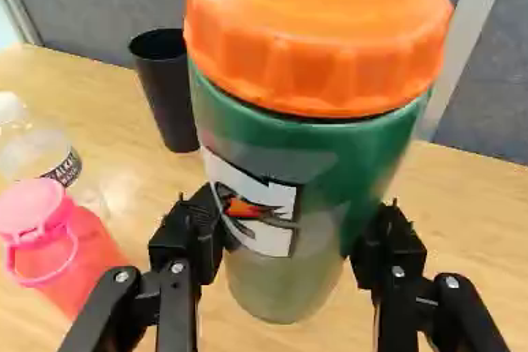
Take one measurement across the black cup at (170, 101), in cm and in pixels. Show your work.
True size ≈ 17.9 cm
Edge pixels: (152, 30), (183, 151)
Size in the image = sqrt((183 - 152)^2 + (151 - 30)^2) = 125 px
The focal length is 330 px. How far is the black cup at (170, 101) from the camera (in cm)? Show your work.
Depth = focal length * true size / size in the image = 330 * 17.9 / 125 = 47.3 cm
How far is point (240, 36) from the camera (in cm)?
6.3
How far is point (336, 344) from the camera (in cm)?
32.3
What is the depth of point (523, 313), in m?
0.350
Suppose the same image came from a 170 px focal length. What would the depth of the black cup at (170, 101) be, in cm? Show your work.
Depth = focal length * true size / size in the image = 170 * 17.9 / 125 = 24.3 cm
